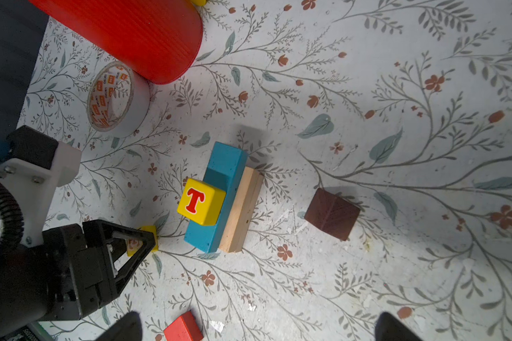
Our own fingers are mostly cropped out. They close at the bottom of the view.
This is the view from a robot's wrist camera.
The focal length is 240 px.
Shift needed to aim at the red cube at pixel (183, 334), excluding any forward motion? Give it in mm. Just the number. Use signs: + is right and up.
-73, -139
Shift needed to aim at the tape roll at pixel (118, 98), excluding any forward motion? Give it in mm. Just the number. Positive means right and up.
-197, +47
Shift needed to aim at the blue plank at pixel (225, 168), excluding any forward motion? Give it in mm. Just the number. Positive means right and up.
-27, +12
